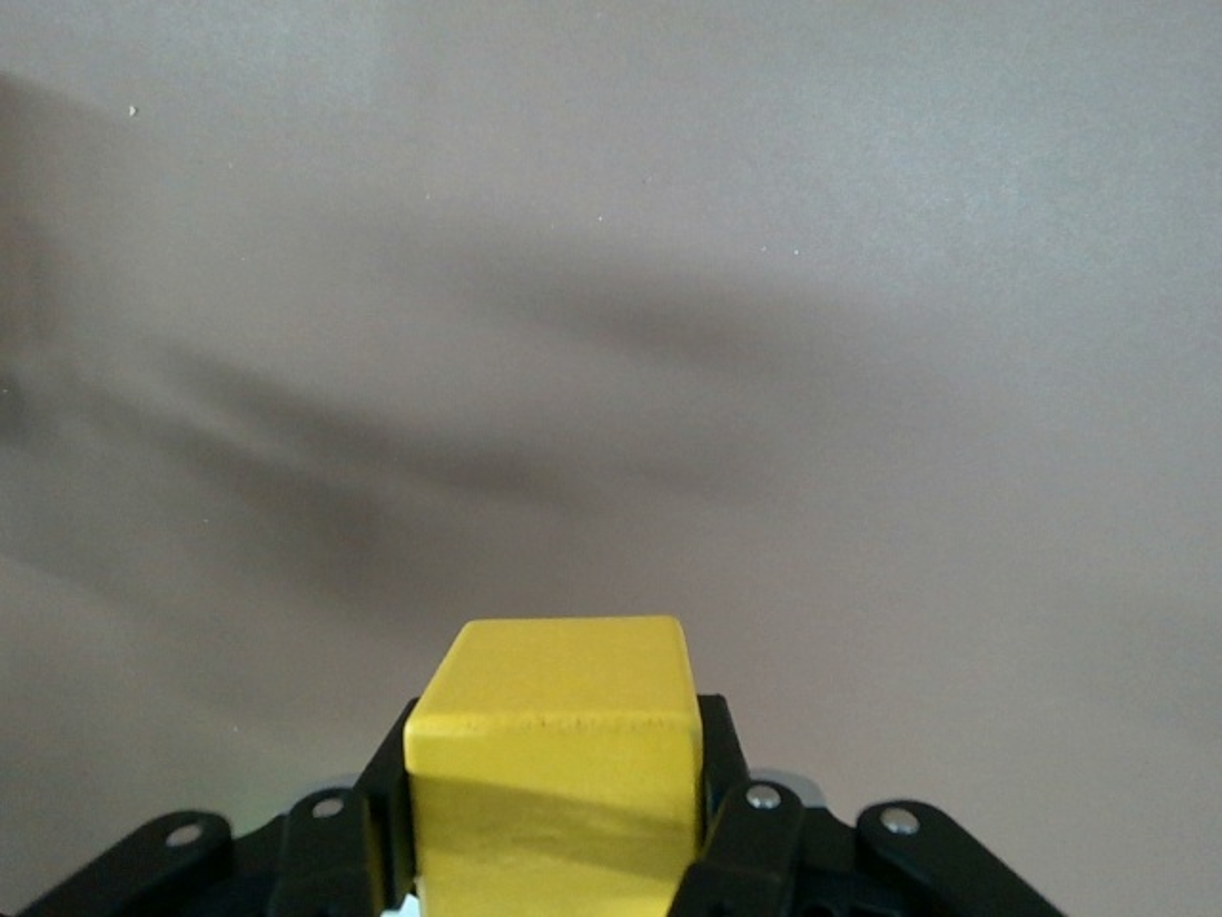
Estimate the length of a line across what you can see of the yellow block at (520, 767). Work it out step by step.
Physical size ≈ 5.0 cm
Edges: (407, 767), (699, 767)
Apparent size = 699 - 407 = 292 px
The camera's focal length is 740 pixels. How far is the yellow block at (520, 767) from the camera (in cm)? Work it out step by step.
Depth = focal length · physical size / apparent size = 740 · 5.0 / 292 = 12.7 cm
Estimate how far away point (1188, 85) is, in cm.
31.5
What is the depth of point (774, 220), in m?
0.373
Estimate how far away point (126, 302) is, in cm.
48.5
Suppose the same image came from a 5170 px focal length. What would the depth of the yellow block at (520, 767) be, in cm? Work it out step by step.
Depth = focal length · physical size / apparent size = 5170 · 5.0 / 292 = 88.5 cm
